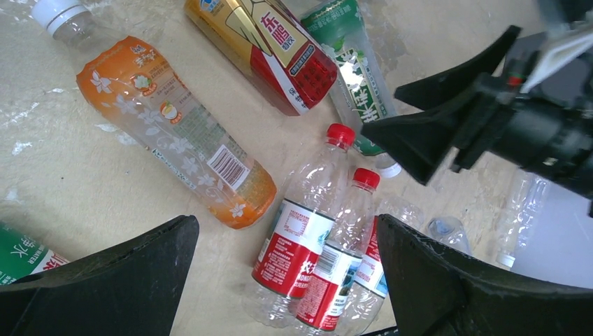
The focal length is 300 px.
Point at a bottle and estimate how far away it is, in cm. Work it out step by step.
Pixel: (132, 87)
Opposite edges: (128, 133), (178, 77)
Size in the image = sqrt((178 - 128)**2 + (133 - 77)**2) = 75 px
Physical size ~ 5.7 cm
Depth = focal length * physical size / size in the image = 300 * 5.7 / 75 = 22.8 cm
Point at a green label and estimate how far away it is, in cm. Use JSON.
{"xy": [27, 258], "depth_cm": 20.5}
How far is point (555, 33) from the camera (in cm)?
18.6
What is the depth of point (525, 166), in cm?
23.8
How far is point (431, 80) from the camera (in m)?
0.30
